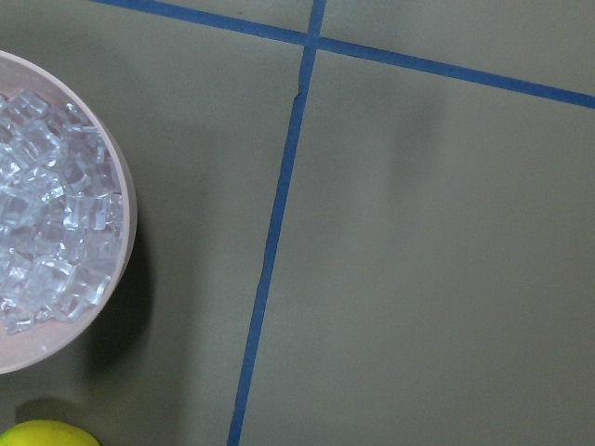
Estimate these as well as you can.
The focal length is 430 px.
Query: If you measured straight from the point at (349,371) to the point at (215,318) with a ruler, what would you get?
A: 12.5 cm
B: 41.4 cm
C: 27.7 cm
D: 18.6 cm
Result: A
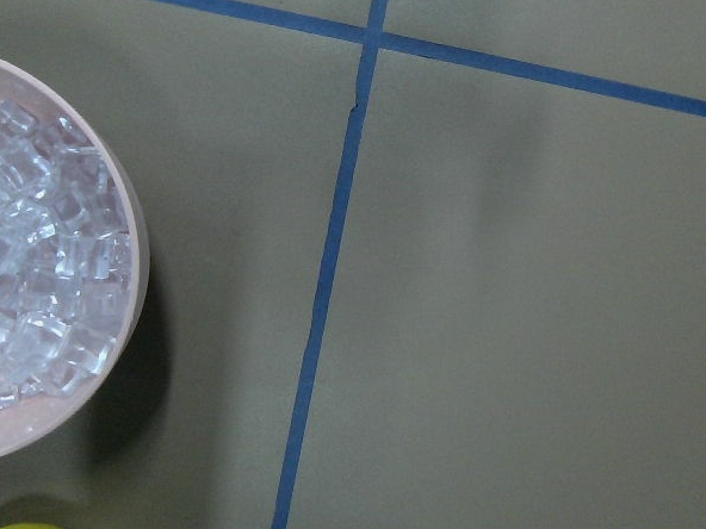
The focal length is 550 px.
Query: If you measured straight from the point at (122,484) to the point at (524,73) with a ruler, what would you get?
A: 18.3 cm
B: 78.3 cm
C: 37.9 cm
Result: C
